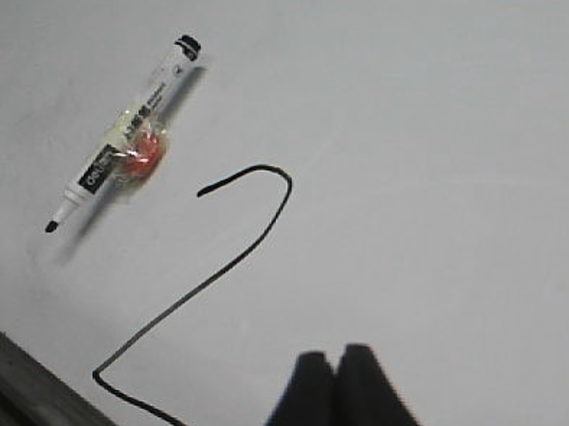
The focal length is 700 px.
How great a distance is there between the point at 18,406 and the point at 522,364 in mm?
273

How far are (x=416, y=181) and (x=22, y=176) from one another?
300 mm

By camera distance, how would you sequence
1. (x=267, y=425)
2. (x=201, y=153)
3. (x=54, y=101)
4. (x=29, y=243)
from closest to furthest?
(x=267, y=425)
(x=201, y=153)
(x=29, y=243)
(x=54, y=101)

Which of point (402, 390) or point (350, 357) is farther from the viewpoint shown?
point (402, 390)

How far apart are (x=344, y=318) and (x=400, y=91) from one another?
0.371ft

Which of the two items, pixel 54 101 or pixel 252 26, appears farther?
pixel 54 101

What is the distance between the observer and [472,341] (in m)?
0.255

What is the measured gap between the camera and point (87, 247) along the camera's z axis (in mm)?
415

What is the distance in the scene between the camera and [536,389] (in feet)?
0.771

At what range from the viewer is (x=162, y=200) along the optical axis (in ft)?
1.300

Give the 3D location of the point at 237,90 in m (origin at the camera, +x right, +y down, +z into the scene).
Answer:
(-0.026, -0.070, 0.404)

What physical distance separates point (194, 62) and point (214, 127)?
0.203 ft

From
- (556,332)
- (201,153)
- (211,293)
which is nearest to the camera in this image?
(556,332)

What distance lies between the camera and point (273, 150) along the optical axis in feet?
1.193

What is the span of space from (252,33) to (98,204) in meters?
0.135

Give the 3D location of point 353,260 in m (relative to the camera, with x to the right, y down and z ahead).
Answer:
(0.030, 0.021, 0.303)

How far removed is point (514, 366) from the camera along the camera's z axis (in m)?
0.243

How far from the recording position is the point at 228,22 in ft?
1.439

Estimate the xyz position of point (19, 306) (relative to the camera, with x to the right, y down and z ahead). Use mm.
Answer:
(-152, 54, 426)

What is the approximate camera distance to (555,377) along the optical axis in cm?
23.3

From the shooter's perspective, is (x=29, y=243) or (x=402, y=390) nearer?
(x=402, y=390)

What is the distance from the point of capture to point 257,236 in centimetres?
34.2
